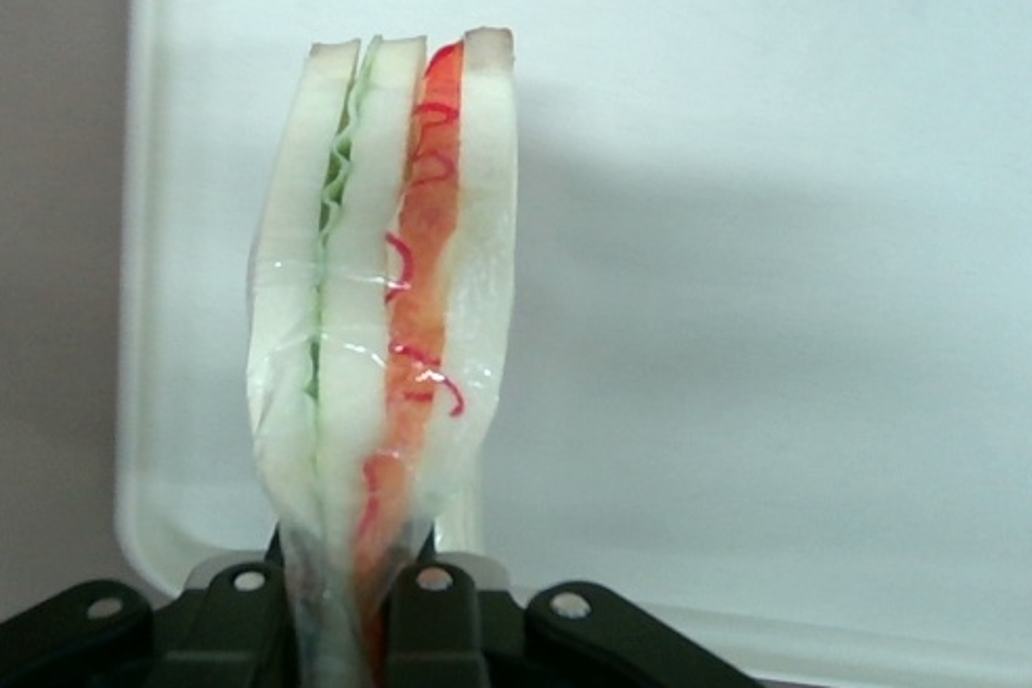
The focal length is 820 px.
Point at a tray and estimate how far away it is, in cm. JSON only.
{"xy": [800, 120], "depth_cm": 25.4}
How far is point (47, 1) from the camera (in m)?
0.252
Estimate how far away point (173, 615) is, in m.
0.115
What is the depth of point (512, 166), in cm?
15.4
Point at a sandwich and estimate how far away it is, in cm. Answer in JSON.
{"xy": [378, 370], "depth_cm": 13.1}
